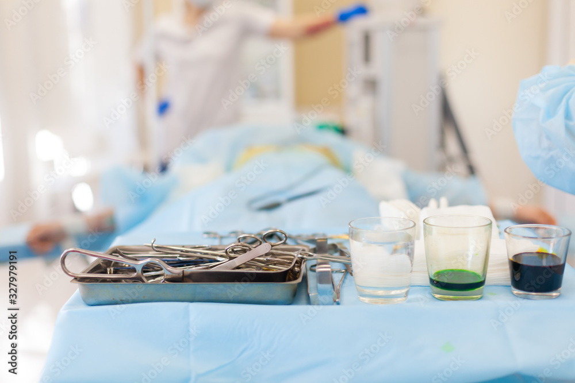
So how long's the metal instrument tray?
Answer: Approximately 10.0 inches
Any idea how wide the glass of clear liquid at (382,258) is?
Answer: Approximately 2.7 inches
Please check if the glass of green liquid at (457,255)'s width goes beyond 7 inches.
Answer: No
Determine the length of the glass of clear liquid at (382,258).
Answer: Approximately 3.8 inches
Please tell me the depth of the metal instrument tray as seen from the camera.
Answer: Approximately 32.3 inches
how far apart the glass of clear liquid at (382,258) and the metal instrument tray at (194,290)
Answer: Approximately 8.3 inches
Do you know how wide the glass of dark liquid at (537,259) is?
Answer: Approximately 3.2 inches
